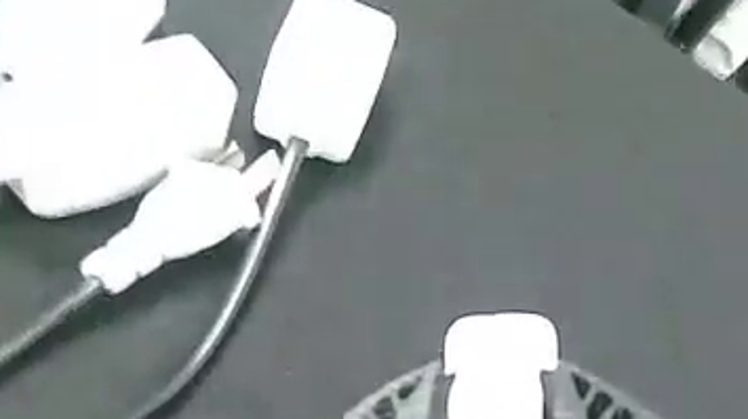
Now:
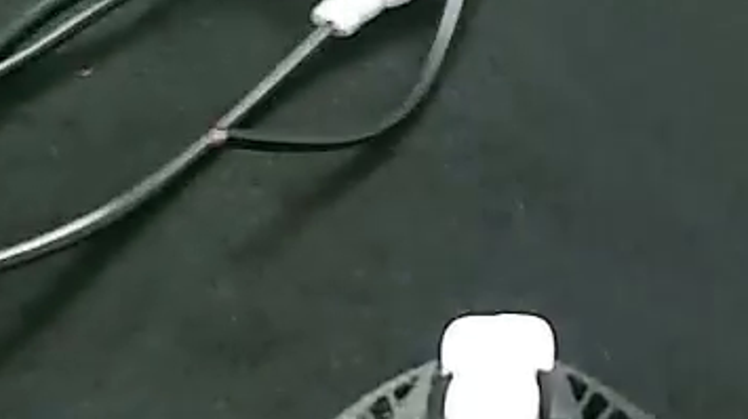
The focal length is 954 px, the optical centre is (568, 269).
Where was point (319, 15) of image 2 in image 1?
[88, 268]
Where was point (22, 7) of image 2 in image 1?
out of view
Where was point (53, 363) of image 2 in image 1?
out of view
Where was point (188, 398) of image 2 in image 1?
out of view
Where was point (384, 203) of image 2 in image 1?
out of view
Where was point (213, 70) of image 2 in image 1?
out of view
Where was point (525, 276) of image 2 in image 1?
out of view
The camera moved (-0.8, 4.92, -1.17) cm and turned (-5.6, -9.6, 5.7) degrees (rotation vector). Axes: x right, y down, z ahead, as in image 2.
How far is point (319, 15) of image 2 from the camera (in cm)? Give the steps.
In image 1: (88, 268)
Lens distortion: small
With the camera's turn undone = (88, 268) rotated by (5.6, 9.6, -5.7) degrees = (271, 215)
Parallax in y = 215 - 15 = 200 px
Pixels from centre = 215 - 269 = -54 px
Depth = (focal length · move down - pixels from centre · move ahead) / parallax = (954 · 4.92 - (-54) · (-1.17)) / 200 = (4693.68 - 63.18) / 200 = 4630.5 / 200 = 23.2 cm
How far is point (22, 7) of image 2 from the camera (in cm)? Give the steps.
In image 1: out of view, so can't triangulate
Estimated depth ≈ 22.3 cm
